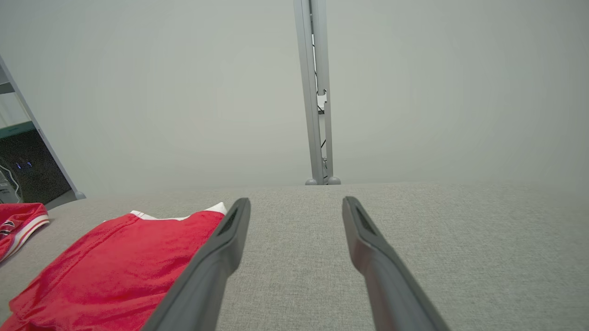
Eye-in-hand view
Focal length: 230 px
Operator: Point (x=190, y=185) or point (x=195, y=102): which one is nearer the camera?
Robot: Point (x=195, y=102)
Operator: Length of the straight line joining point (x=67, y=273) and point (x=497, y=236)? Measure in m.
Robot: 0.445 m
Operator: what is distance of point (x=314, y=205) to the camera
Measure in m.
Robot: 0.355 m
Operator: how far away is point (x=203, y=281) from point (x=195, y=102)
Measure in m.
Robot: 0.717 m
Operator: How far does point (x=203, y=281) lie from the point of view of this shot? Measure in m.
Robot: 0.063 m
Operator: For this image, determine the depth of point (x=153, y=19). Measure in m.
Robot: 0.617 m
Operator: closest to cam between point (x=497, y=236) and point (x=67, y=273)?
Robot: Point (x=67, y=273)
